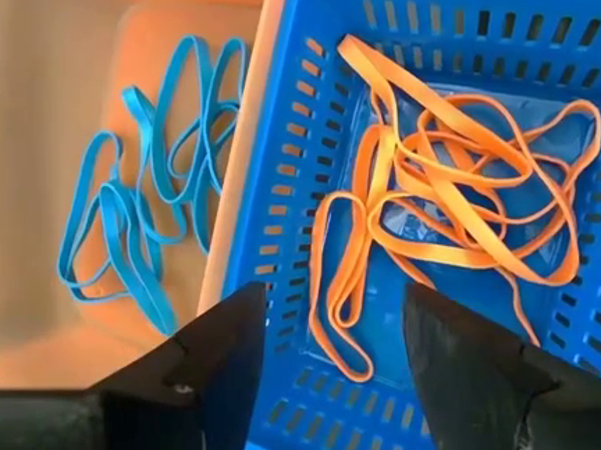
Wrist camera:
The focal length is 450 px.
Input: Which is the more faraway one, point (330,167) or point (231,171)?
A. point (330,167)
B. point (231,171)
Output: A
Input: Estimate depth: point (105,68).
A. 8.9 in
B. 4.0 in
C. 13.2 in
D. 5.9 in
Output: A
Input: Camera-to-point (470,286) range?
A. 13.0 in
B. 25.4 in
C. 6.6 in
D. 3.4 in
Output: C
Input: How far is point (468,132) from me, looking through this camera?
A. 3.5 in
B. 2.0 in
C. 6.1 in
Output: C
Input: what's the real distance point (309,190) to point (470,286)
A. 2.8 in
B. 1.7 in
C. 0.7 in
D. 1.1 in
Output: A
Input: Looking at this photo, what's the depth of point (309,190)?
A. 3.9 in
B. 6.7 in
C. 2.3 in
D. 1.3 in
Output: B
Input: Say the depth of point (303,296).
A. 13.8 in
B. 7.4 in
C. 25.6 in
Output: B
